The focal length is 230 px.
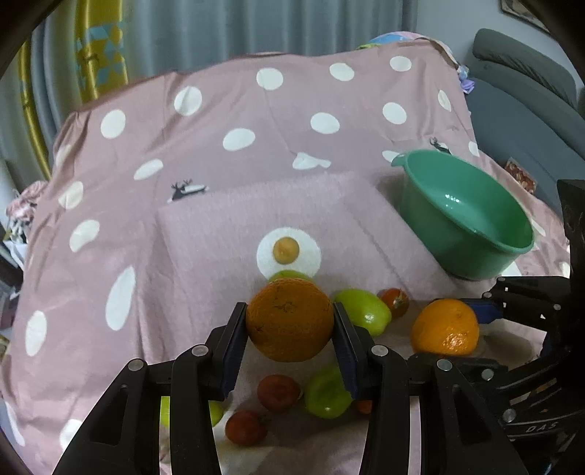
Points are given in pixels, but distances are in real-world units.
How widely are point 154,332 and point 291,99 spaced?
1.722 ft

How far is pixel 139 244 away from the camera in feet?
0.70

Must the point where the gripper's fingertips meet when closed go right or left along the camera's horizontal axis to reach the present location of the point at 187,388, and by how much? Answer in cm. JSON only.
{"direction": "left", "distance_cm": 3.2}

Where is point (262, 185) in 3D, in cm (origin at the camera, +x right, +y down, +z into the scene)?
(-3.6, -8.1, 27.3)

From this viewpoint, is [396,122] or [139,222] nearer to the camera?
[139,222]

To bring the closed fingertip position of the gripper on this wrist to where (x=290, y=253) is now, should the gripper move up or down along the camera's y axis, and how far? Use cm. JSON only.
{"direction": "up", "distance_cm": 3.1}

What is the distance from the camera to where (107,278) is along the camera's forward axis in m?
0.20

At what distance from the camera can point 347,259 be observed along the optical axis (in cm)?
22.6

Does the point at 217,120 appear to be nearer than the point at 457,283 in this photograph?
No

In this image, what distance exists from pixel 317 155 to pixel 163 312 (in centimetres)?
34.9

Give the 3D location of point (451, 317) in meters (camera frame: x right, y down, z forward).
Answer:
(0.091, 0.038, 0.099)

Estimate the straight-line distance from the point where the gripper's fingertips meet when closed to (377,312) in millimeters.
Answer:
75

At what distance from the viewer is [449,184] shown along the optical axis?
0.931ft

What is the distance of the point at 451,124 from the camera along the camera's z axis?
43.9 cm

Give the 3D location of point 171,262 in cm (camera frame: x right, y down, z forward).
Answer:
(-12.5, 1.4, 21.4)

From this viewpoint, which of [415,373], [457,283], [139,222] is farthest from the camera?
[139,222]

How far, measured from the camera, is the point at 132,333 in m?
0.14

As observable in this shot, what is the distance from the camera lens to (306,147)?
40.2 cm

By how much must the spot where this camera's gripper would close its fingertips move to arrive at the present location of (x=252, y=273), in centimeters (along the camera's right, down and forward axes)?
(-3.7, -1.1, 9.1)

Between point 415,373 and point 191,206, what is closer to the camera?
point 415,373

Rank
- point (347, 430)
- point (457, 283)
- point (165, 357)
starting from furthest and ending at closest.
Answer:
point (457, 283)
point (165, 357)
point (347, 430)

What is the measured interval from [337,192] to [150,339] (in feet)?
0.86

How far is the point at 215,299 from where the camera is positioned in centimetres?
20.1

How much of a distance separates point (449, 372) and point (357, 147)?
0.44 metres

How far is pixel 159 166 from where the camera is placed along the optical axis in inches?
15.08

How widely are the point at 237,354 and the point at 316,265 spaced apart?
153 millimetres

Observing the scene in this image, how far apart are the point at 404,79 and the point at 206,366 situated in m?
0.72
